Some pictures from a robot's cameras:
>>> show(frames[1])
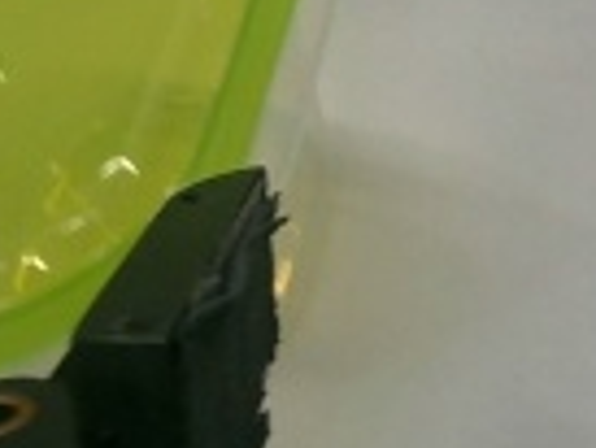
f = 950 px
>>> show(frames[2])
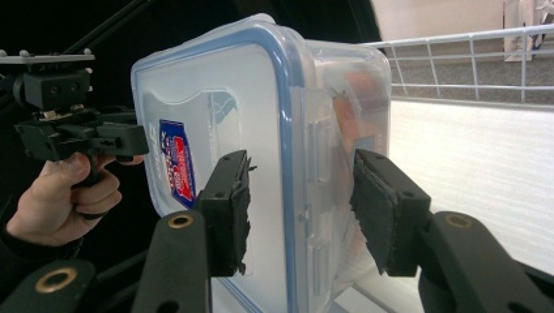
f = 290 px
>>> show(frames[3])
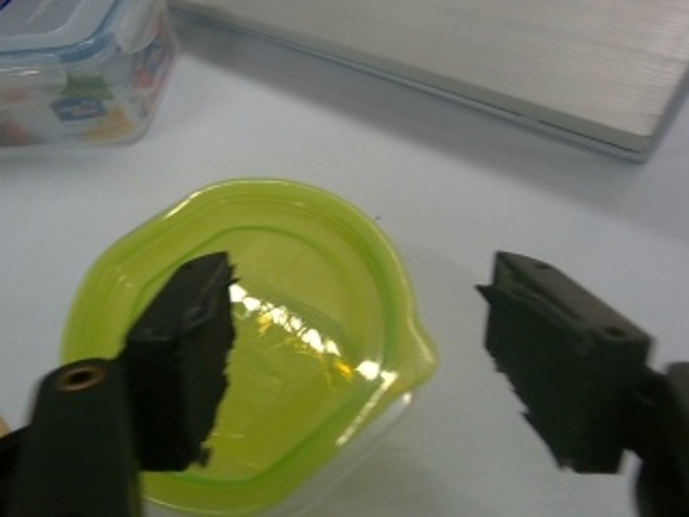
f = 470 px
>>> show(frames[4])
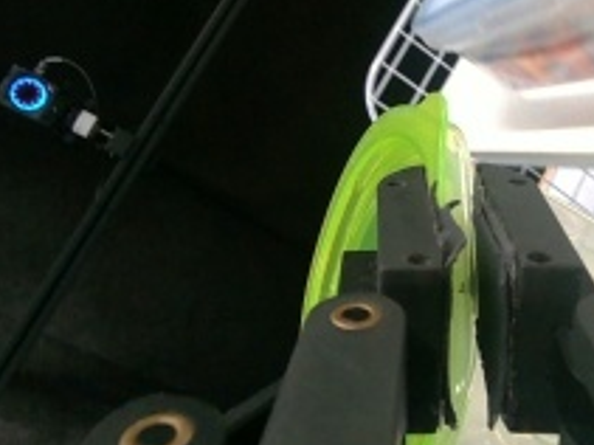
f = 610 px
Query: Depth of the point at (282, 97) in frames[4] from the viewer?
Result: Close to 49.7 inches.
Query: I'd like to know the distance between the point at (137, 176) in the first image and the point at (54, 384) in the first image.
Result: The distance is about 2.5 inches.
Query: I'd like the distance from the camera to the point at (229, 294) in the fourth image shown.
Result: Around 51.1 inches.
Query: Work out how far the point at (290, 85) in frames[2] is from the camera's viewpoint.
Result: I'd say 3.3 inches.
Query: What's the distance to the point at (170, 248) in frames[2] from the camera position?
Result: Looks like 2.3 inches.
